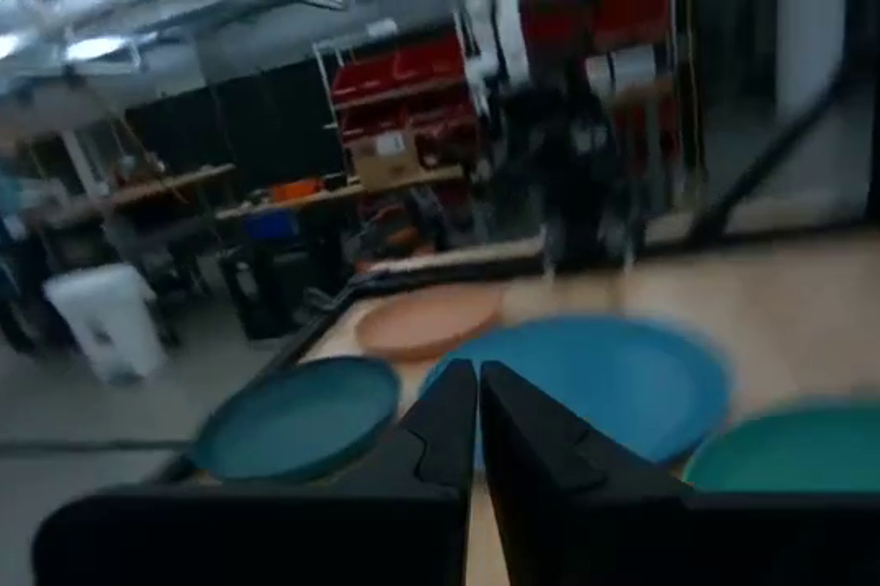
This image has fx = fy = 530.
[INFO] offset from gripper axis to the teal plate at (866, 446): Right: 26.7cm, down: 15.0cm.
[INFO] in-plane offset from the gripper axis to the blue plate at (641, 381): Right: 17.3cm, down: 17.8cm.
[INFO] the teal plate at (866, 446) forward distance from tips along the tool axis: 18.9cm.
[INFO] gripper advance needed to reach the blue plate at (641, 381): 32.5cm.
